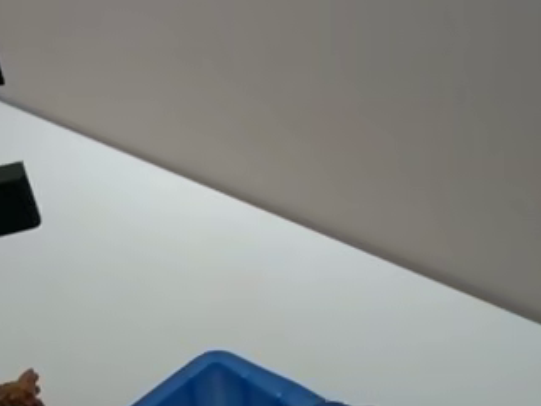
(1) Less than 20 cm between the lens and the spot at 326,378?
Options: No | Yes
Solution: No
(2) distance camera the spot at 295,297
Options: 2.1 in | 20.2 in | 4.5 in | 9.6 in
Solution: 20.2 in
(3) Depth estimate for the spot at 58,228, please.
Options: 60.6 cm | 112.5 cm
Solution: 60.6 cm
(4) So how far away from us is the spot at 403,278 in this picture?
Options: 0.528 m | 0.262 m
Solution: 0.528 m
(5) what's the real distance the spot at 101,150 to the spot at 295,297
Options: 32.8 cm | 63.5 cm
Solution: 32.8 cm
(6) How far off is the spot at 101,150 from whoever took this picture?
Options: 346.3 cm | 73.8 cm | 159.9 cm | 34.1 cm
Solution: 73.8 cm
